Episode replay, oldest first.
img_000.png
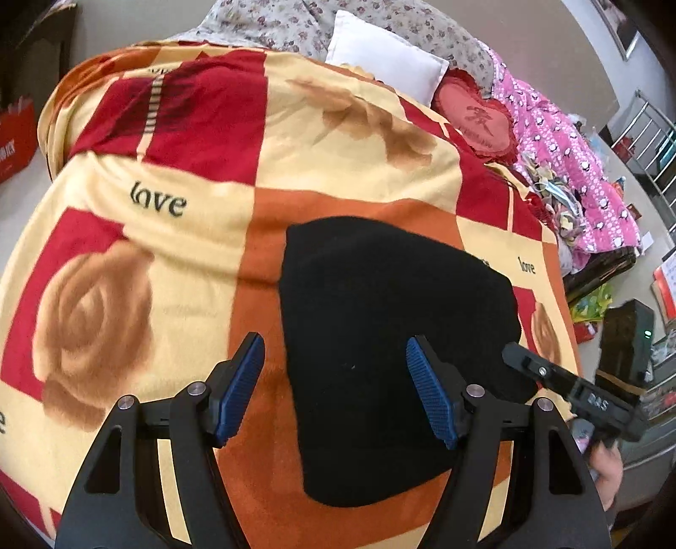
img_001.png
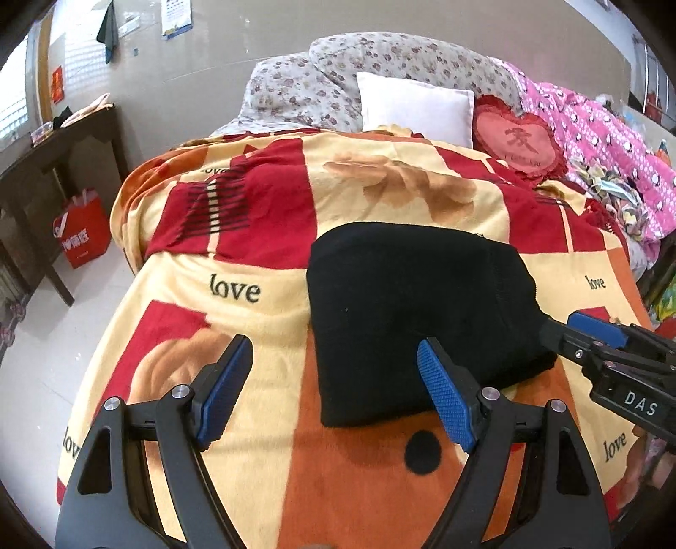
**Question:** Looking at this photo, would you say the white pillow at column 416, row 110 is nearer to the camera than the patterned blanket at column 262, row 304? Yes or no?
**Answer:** no

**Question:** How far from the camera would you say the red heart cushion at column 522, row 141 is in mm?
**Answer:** 633 mm

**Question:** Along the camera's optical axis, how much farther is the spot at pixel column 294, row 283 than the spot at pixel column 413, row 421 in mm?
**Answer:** 89 mm

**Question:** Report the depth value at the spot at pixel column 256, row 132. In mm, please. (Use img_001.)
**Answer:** 690 mm

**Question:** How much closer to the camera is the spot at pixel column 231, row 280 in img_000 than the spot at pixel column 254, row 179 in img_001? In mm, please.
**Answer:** 134 mm

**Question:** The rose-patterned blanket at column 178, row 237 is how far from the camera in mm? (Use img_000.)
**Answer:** 157 mm

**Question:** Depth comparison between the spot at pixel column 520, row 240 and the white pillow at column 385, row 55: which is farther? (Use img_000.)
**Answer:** the white pillow at column 385, row 55

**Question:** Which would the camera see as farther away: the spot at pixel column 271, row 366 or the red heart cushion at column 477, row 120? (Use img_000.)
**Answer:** the red heart cushion at column 477, row 120

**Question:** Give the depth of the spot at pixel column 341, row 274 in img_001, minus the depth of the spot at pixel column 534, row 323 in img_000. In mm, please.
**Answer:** -114 mm

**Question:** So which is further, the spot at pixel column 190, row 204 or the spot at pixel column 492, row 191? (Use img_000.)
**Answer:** the spot at pixel column 492, row 191

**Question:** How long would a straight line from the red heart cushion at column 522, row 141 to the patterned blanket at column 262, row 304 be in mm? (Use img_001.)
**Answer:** 956 mm

